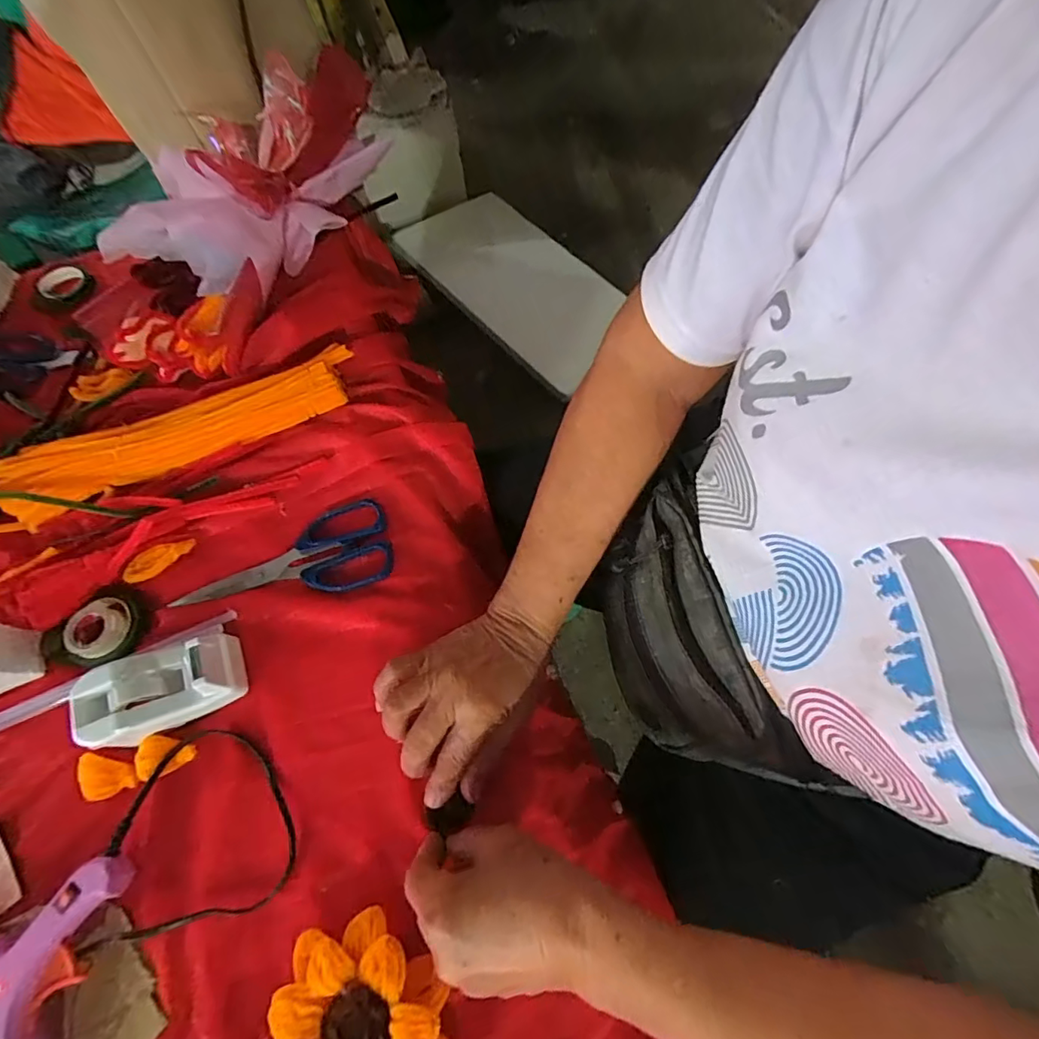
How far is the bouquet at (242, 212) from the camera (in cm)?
53.2
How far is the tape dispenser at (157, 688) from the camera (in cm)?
37.5
